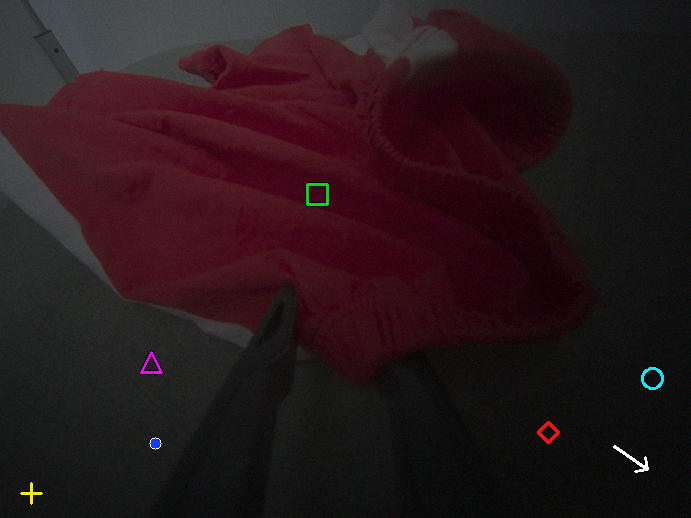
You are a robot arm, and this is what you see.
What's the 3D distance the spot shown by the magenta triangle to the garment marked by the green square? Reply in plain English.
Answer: That's roughly 0.095 m.
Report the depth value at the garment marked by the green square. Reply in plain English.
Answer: 0.142 m or so.
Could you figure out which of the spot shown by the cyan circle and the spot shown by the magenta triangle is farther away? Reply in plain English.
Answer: The spot shown by the magenta triangle is deeper.
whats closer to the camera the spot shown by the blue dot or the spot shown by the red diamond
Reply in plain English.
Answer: The spot shown by the red diamond is the nearer one.
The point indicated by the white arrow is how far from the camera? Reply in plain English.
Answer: Somewhere near 0.082 m.
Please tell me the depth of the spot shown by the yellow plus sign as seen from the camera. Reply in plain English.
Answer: Close to 0.123 m.
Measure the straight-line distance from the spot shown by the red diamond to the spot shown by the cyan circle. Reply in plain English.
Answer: approx 0.032 m
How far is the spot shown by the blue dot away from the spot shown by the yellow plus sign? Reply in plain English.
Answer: Straight line: 0.054 m.
